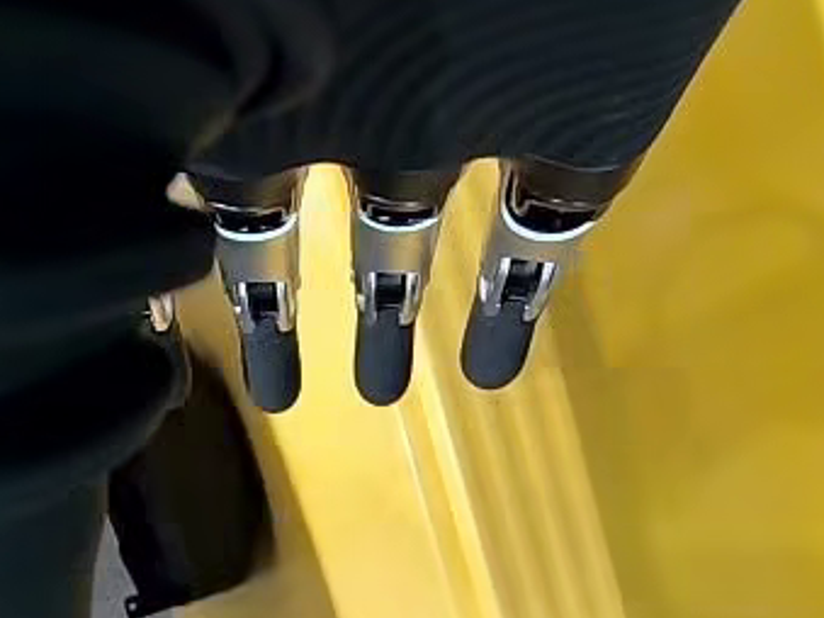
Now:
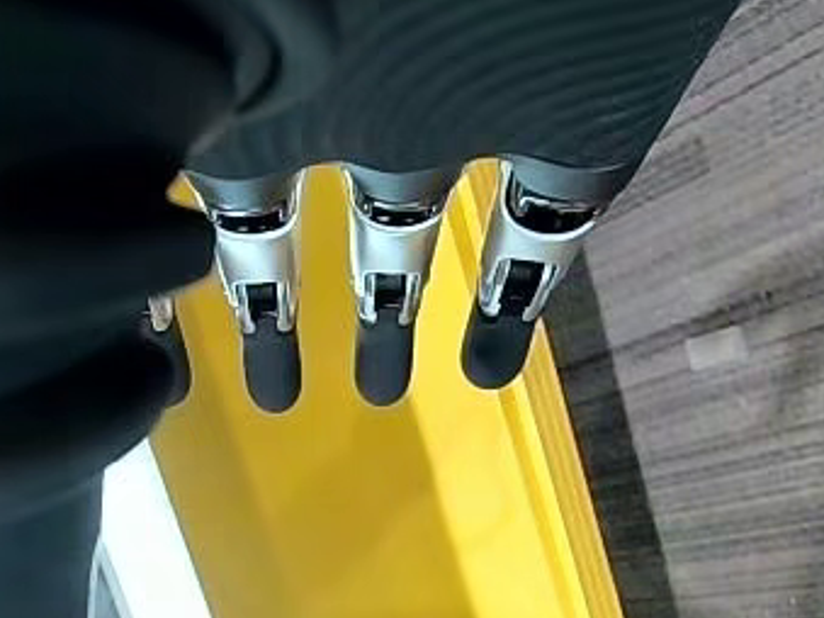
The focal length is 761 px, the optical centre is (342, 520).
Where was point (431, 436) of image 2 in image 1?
out of view
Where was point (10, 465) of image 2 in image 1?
on the gripper
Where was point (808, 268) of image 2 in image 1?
out of view
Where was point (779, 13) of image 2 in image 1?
out of view
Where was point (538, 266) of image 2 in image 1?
on the gripper
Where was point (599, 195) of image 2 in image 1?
on the gripper
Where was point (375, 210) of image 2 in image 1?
on the gripper
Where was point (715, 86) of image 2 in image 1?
out of view
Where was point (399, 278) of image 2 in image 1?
on the gripper
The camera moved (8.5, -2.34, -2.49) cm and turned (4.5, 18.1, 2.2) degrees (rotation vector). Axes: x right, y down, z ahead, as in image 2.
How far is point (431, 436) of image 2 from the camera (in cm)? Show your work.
Match in image 1: out of view, so can't triangulate
Depth by eye: about 46.6 cm
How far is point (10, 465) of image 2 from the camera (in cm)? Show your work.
Match in image 1: it moves with the camera, so can't triangulate
Depth by eye: about 5.5 cm
